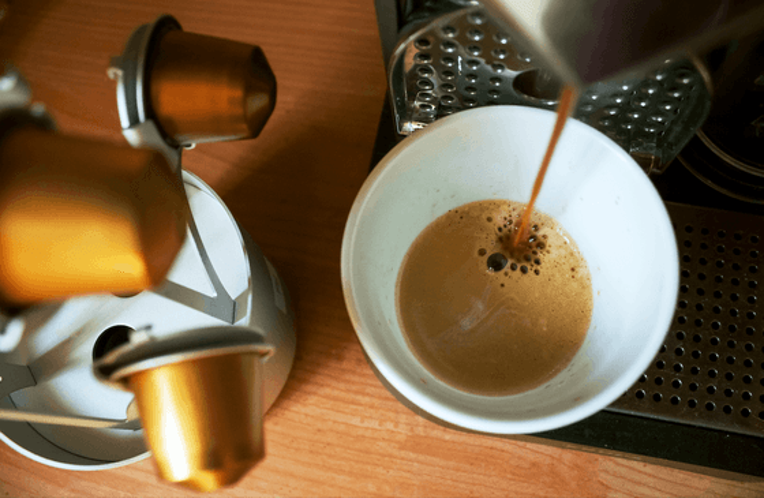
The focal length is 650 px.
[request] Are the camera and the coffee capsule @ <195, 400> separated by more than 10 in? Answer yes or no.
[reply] no
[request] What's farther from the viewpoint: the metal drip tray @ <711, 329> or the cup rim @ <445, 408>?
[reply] the metal drip tray
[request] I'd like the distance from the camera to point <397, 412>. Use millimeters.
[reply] roughly 206 mm
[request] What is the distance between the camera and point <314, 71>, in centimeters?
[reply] roughly 24.3 cm
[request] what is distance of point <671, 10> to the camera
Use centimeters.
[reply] roughly 14.6 cm
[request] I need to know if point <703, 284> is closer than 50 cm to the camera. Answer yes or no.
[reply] yes
